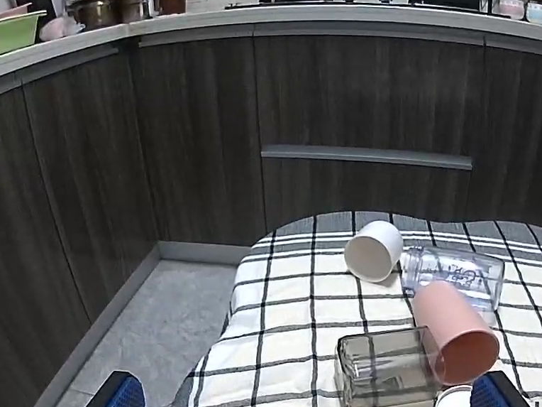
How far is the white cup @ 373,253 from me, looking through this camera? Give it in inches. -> around 22.1 in
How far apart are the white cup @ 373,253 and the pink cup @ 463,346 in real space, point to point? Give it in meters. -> around 0.196 m
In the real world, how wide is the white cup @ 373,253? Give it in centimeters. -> around 8.4 cm
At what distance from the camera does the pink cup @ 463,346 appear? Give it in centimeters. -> around 40.1 cm
